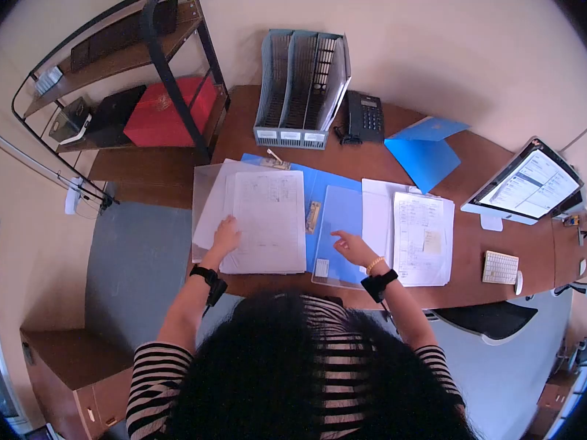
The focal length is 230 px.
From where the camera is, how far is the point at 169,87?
42.2 centimetres

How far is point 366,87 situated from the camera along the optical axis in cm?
69.9

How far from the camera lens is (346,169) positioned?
0.70 meters

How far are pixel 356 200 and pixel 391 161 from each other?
205 mm

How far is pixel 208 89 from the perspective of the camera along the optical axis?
63.2 centimetres

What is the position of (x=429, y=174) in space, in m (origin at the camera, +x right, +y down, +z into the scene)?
(0.494, -0.162, 0.700)

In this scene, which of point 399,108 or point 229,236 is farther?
point 399,108

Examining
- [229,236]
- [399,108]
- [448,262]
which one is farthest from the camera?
[399,108]

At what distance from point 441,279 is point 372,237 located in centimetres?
28.6

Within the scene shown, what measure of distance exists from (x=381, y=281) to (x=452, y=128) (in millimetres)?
705

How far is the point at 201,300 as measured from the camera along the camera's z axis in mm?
402

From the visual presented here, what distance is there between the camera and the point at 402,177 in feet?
2.27

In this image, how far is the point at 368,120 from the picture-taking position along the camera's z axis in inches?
27.87

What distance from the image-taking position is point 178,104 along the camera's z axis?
484 mm

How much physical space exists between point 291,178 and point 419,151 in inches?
19.20

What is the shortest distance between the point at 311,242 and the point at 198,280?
0.33 m

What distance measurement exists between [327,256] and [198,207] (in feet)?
1.35

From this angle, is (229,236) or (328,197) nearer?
(229,236)

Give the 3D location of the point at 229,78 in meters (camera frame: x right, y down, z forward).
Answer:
(-0.244, -0.553, 0.724)

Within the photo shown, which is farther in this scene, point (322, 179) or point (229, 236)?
point (322, 179)

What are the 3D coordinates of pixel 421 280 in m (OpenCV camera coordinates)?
(0.399, 0.186, 0.599)

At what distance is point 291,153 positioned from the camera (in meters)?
0.70

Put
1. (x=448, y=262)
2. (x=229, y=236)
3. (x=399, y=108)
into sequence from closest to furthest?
1. (x=229, y=236)
2. (x=448, y=262)
3. (x=399, y=108)
